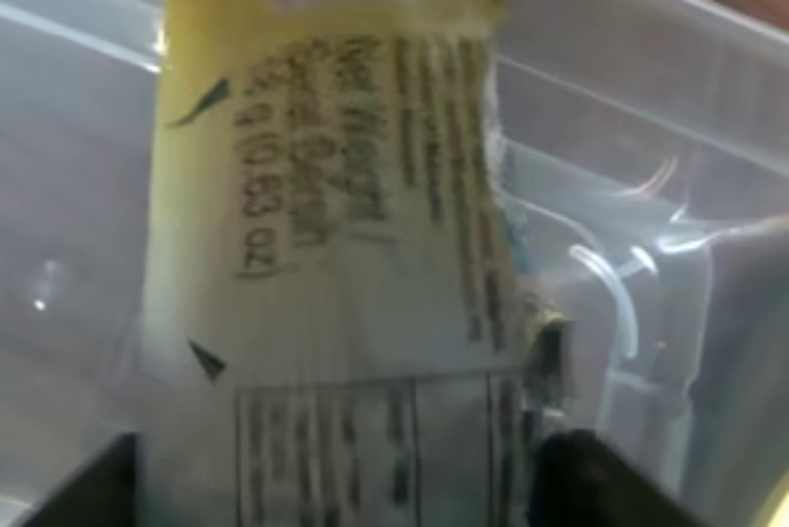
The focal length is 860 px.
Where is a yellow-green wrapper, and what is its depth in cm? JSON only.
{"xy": [329, 94], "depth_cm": 8.1}
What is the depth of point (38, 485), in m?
0.19
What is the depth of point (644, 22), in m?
0.25
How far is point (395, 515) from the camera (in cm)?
7.3
